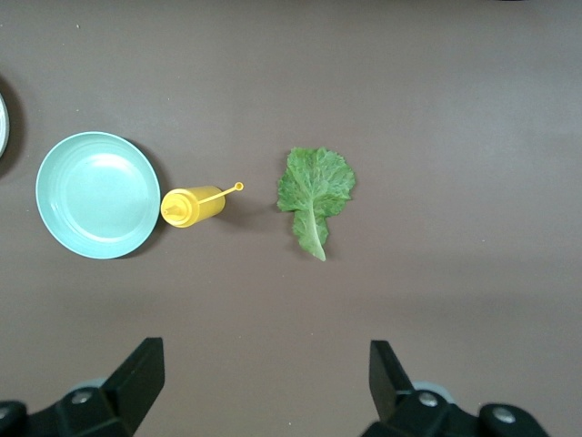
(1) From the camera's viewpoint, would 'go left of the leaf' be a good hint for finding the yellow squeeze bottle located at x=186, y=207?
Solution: yes
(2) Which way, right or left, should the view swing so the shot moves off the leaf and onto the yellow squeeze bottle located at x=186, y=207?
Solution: left
